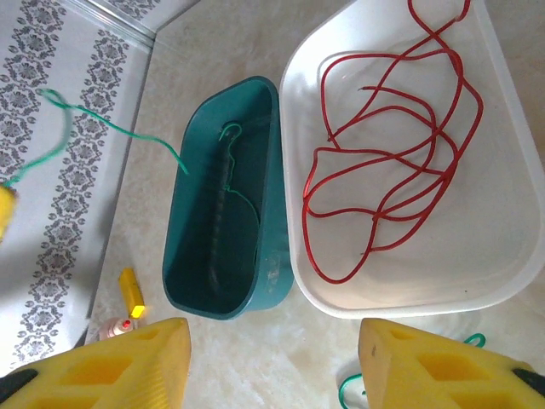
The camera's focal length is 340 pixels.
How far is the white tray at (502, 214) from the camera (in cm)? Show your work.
Actual size ≈ 16.8 cm
Opposite edges: (283, 165), (535, 147)
Size in the image = √((535 - 283)² + (165 - 147)²) = 253 px
Depth = focal length · actual size / size in the image = 340 · 16.8 / 253 = 22.6 cm
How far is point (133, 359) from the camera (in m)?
0.068
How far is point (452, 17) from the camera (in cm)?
25.6
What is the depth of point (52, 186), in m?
0.679
